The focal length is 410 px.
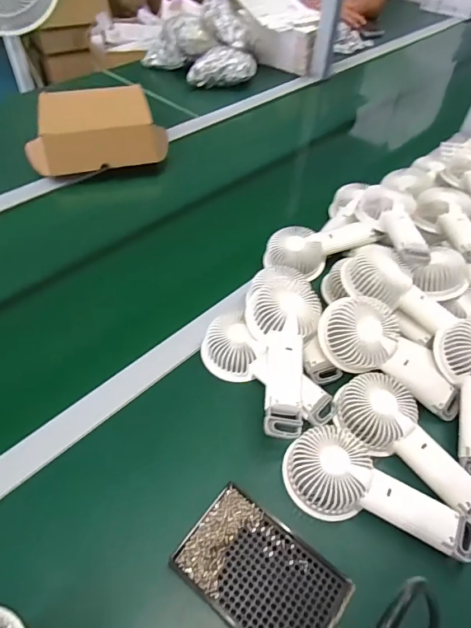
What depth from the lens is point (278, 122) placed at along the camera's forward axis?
117.1 cm

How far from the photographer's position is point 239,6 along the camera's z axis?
111.8 centimetres

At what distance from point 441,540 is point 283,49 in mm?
1125

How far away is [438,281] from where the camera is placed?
54.4 centimetres

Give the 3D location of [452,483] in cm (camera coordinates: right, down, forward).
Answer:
(21.5, 16.9, 40.9)

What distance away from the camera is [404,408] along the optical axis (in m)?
0.45

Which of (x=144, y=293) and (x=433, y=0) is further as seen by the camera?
(x=433, y=0)

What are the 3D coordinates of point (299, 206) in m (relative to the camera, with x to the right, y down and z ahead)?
(0.207, -0.347, 1.331)

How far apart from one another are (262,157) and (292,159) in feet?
0.40

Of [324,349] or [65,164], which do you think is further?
[65,164]

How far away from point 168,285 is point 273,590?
0.86 m

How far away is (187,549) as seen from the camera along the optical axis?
0.37m

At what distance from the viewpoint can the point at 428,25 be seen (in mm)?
1447

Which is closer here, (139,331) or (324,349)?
(324,349)

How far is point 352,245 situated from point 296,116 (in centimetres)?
73.5

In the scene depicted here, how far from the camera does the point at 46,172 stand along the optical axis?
74.4cm

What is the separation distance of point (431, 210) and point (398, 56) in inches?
53.65

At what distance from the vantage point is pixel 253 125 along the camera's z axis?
1120mm

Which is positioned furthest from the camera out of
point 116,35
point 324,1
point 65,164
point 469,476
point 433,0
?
point 116,35

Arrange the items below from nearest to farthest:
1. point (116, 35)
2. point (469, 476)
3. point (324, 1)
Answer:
1. point (469, 476)
2. point (324, 1)
3. point (116, 35)

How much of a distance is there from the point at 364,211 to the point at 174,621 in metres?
0.57

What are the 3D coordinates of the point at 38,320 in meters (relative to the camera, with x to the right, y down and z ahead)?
(-0.407, 0.014, 0.851)

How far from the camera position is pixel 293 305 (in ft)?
1.57
